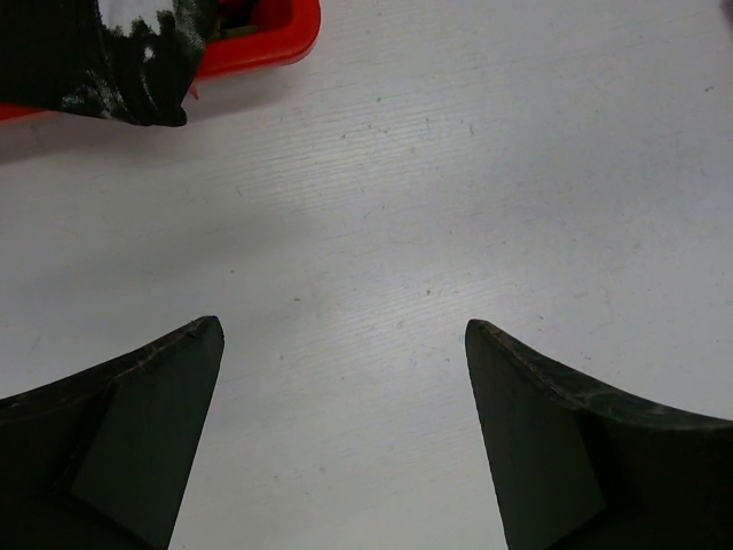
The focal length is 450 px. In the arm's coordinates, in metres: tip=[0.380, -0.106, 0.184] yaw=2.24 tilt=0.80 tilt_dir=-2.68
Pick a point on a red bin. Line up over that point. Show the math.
Red bin: pixel (269, 39)
Spot straight below the gripper: (304, 278)
Gap right in the picture ≈ -0.021 m
Gap up in the picture ≈ 0.124 m
Picture right, in the arm's axes = (cos(yaw), sin(yaw)) = (cos(2.24), sin(2.24)) = (-0.620, 0.784)
Picture up, in the arm's axes = (-sin(yaw), cos(yaw)) = (-0.784, -0.620)
Move = gap right × picture right + gap up × picture up = -0.021 × (-0.620, 0.784) + 0.124 × (-0.784, -0.620) = (-0.084, -0.093) m
New position = tip + move = (0.380, -0.106) + (-0.084, -0.093) = (0.296, -0.199) m
Length of the move = √((-0.084)² + (-0.093)²) = 0.125 m
Lined up already (within 0.02 m)? 0.125 ≥ 0.02, so no
